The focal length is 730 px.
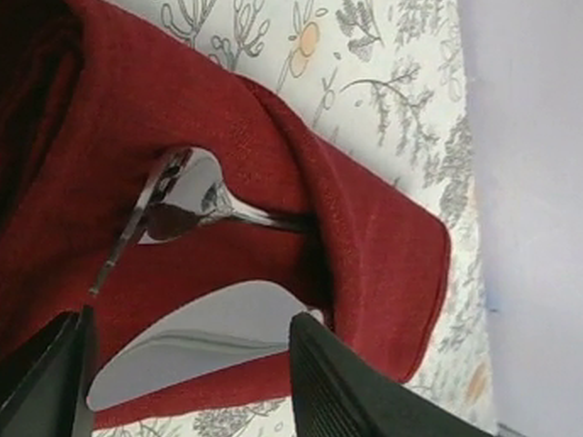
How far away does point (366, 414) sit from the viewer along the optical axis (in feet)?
0.30

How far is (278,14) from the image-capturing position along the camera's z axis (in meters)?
0.21

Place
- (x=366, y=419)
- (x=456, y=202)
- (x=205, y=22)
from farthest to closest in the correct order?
(x=456, y=202) > (x=205, y=22) > (x=366, y=419)

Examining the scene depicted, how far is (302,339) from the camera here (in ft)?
0.42

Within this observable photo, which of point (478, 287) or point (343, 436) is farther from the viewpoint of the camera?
point (478, 287)

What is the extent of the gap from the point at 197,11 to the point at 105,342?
8.4cm

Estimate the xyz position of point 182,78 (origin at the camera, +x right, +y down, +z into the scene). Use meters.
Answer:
(-0.023, -0.029, 0.149)

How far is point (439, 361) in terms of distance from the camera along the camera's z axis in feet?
1.71

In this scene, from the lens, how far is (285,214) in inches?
8.18

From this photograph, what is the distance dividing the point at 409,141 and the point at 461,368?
31.7cm

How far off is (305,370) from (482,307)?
0.48m

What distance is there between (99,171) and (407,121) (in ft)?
0.68

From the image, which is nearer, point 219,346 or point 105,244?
point 105,244

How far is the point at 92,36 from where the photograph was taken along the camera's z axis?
0.394 ft

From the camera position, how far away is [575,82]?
1.098 feet

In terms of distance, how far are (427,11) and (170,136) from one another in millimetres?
180

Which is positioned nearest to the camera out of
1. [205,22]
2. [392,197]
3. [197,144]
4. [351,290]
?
[197,144]

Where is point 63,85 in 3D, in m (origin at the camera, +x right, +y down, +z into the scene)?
(-0.041, -0.024, 0.127)

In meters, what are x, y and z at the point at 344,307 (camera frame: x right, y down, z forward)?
(0.016, 0.028, 0.228)

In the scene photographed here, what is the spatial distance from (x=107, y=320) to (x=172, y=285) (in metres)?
0.02

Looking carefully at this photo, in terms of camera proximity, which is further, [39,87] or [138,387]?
[138,387]

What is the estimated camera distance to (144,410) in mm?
179

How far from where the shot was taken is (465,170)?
416mm
